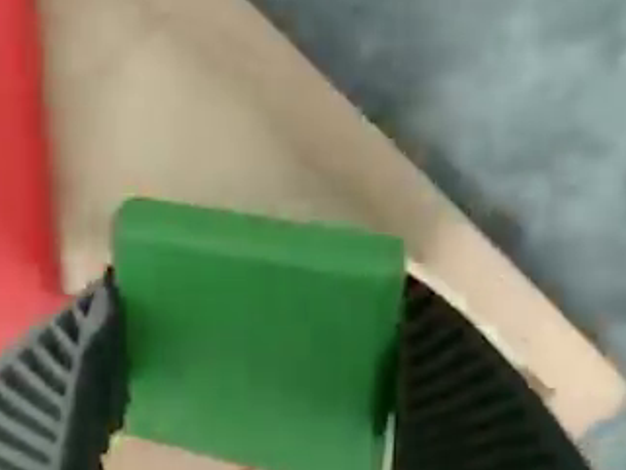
Estimate how far from the lens the square wooden tray near (x=197, y=16) is. Tell me briefly.
=> 11.5 cm or so.
Estimate how far from the lens the point at (x=476, y=285) is. Tell me briefly.
=> 13.3 cm or so.
Estimate how far from the lens the point at (x=470, y=145) is. Tell me briefly.
=> 12.9 cm or so.
Estimate how far from the lens the point at (x=225, y=385) is. Tell me briefly.
=> 12.3 cm or so.
Estimate how far from the lens the point at (x=69, y=180) is. Tell me briefly.
=> 12.5 cm or so.
Estimate how far from the lens the point at (x=521, y=336) is. Tell me briefly.
=> 13.6 cm or so.
Does the point at (x=281, y=340) fall at a range of less than 7 cm from the camera? Yes or no?
=> no
